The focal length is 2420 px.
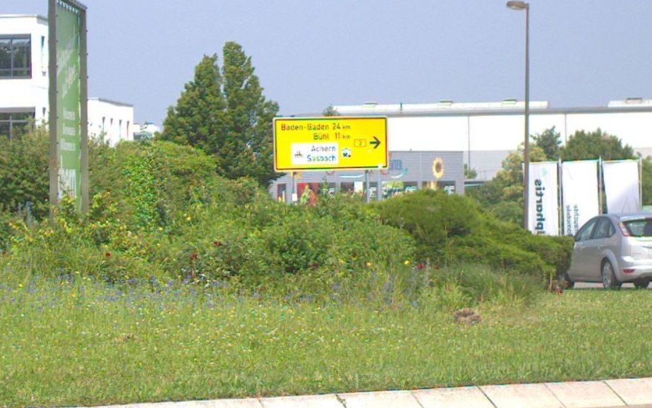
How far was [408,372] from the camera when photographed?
14820mm

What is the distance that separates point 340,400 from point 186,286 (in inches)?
227

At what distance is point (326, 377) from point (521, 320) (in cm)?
564

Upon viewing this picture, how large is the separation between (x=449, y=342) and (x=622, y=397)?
263 centimetres

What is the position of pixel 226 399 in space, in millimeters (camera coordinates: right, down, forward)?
(-559, 1091, 13593)

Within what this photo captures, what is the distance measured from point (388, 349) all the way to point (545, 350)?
117 cm

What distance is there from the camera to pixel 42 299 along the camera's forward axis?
18.3 m

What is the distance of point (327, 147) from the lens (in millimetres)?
49922

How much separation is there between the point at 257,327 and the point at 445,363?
10.2ft

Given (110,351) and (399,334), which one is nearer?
(110,351)

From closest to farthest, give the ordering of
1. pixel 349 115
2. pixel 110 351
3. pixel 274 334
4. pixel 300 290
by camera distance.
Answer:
pixel 110 351, pixel 274 334, pixel 300 290, pixel 349 115

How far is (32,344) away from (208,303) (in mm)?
2632

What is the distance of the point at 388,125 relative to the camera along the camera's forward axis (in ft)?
166

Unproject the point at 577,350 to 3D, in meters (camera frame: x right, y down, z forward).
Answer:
(1.76, 1.02, 16.95)

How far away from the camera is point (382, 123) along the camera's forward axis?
50.5 meters

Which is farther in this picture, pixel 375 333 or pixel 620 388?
pixel 375 333

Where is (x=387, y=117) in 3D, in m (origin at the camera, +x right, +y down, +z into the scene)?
(1.28, -1.78, 50.49)

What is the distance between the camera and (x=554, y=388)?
579 inches

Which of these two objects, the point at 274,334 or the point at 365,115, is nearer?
the point at 274,334

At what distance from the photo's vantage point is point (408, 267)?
22.3 m

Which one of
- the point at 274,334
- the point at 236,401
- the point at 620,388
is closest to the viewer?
the point at 236,401

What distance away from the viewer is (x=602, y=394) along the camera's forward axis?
14754mm

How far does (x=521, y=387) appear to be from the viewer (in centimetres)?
1454
